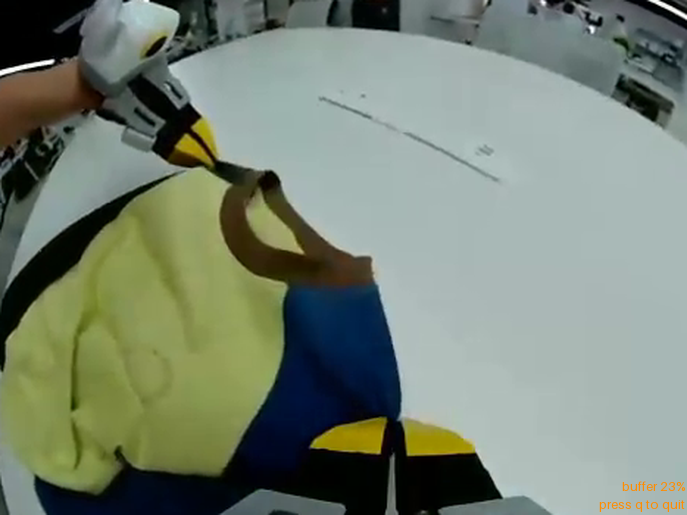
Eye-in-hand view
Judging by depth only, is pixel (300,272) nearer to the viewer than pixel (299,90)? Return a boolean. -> true
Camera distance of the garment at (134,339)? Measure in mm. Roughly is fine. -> 134 mm
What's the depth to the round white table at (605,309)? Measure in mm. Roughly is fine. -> 142 mm
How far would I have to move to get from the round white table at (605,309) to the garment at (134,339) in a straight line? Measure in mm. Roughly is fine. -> 274 mm
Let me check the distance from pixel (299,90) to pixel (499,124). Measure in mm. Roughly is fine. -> 305 mm
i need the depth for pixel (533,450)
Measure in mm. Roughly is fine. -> 102 mm
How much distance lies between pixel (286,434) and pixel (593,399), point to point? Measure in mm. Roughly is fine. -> 152 mm
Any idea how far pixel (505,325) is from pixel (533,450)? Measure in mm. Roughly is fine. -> 69 mm
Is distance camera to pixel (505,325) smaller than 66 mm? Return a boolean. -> false
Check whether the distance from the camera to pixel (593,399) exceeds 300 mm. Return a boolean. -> false
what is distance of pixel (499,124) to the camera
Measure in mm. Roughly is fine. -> 313 mm
